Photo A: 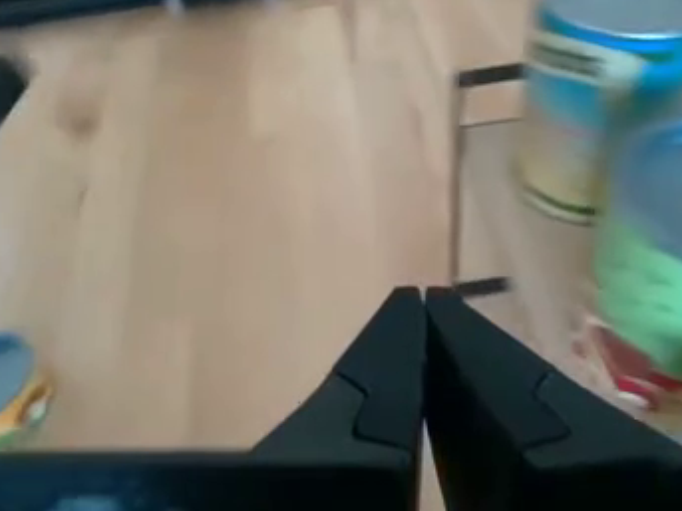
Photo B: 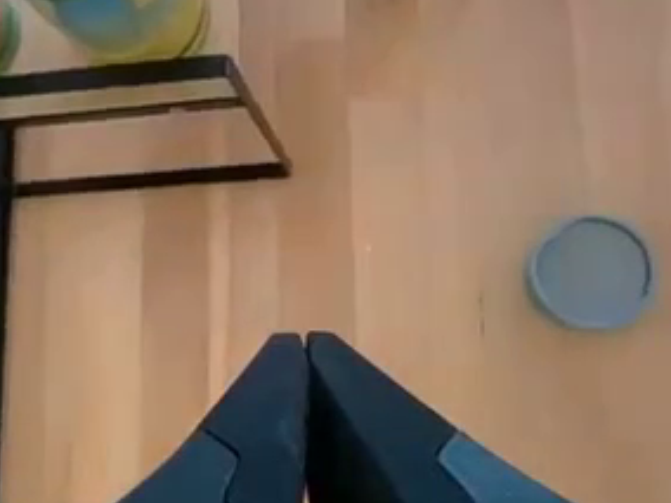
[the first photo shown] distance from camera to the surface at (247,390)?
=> around 41.7 centimeters
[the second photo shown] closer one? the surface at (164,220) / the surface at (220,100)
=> the surface at (220,100)
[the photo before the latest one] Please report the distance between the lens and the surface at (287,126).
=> around 57.3 centimeters
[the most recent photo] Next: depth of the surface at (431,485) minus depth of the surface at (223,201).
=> around -44.1 centimeters
